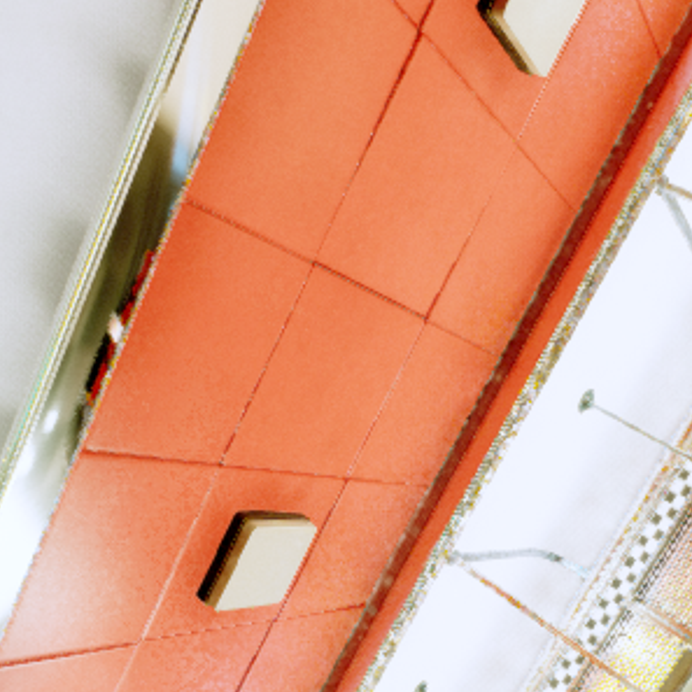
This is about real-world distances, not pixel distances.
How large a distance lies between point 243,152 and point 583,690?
4.14 meters

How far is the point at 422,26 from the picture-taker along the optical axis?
2206 millimetres

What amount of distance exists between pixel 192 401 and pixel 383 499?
1233mm

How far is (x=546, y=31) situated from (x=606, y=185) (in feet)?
3.12

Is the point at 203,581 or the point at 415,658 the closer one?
the point at 203,581

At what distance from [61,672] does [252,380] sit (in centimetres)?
104

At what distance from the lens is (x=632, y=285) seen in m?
3.73

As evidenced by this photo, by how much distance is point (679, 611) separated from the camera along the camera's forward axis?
427 cm

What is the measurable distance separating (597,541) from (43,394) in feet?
12.9

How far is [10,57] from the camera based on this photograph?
1.42 meters

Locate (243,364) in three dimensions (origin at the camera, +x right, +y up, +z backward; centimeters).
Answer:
(-28, -7, -223)

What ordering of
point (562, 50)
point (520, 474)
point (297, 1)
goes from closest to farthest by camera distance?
1. point (297, 1)
2. point (562, 50)
3. point (520, 474)

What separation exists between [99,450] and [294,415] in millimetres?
675

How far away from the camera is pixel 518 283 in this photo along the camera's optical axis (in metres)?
3.15

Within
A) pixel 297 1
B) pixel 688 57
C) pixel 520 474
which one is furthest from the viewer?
pixel 520 474

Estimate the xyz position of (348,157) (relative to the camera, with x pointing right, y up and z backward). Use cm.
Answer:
(2, 48, -220)

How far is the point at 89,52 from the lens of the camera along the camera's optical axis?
59.4 inches

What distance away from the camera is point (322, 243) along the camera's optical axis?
89.5 inches

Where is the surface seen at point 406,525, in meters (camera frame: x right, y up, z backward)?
(0.29, -0.85, -3.39)

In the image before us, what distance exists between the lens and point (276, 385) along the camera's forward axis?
2362 millimetres

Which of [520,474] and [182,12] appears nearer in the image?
[182,12]

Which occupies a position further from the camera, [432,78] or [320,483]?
[320,483]

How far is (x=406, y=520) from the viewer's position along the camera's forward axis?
337cm
